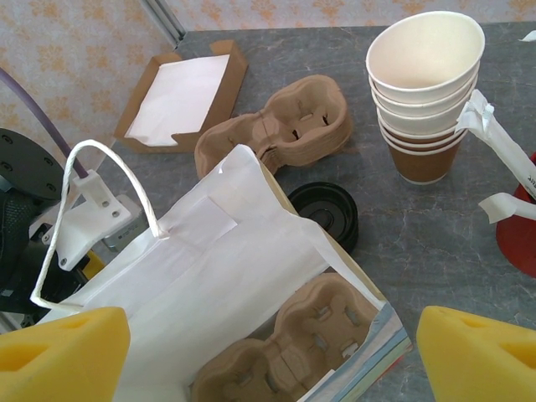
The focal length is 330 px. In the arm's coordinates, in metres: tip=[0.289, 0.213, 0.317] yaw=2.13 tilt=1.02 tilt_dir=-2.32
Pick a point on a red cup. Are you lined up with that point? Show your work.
Red cup: at (516, 230)
Where the gripper would land, going straight down: (384, 365)
Error right in the picture: about 0.137 m
Error up in the picture: about 0.103 m
Picture right, in the arm's axes = (cos(yaw), sin(yaw)) = (cos(2.13), sin(2.13)) = (-0.531, 0.848)
Picture up, in the arm's axes = (-sin(yaw), cos(yaw)) = (-0.848, -0.531)
Move = error right * picture right + error up * picture up = 0.137 * (-0.531, 0.848) + 0.103 * (-0.848, -0.531) = (-0.160, 0.061) m
Target = tip + move = (0.289, 0.213) + (-0.160, 0.061) = (0.129, 0.274) m
Distance to move = sqrt((-0.160)^2 + 0.061^2) = 0.171 m
Lined up (within 0.02 m)? 0.171 >= 0.02, so no
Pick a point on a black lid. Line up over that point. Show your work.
Black lid: at (324, 203)
Where the gripper would land, going straight down: (384, 365)
Error right in the picture: about -0.039 m
Error up in the picture: about 0.178 m
Picture right, in the arm's axes = (cos(yaw), sin(yaw)) = (cos(2.13), sin(2.13)) = (-0.531, 0.848)
Picture up, in the arm's axes = (-sin(yaw), cos(yaw)) = (-0.848, -0.531)
Move = error right * picture right + error up * picture up = -0.039 * (-0.531, 0.848) + 0.178 * (-0.848, -0.531) = (-0.130, -0.128) m
Target = tip + move = (0.289, 0.213) + (-0.130, -0.128) = (0.159, 0.085) m
Distance to move = sqrt((-0.130)^2 + (-0.128)^2) = 0.182 m
Lined up before the move (within 0.02 m)? 0.182 >= 0.02, so no
